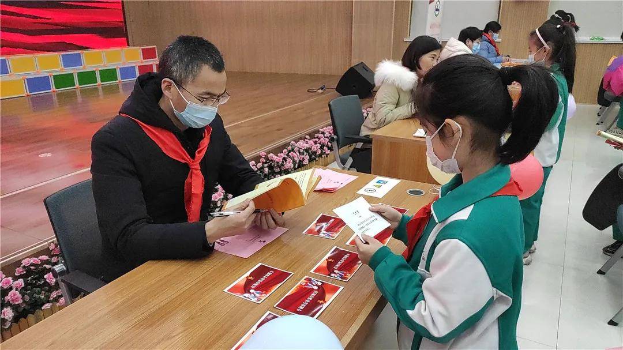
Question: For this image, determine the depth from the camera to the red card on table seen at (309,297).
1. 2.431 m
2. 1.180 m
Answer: 2. 1.180 m

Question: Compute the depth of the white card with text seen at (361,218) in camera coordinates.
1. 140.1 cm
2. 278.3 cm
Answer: 1. 140.1 cm

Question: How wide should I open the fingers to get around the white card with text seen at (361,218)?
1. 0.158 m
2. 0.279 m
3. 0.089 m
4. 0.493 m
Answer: 3. 0.089 m

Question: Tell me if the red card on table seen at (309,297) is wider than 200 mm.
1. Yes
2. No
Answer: 2. No

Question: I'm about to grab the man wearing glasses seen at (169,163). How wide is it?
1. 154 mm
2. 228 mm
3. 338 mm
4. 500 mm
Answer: 4. 500 mm

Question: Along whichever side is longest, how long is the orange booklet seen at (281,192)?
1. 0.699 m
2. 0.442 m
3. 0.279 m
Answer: 3. 0.279 m

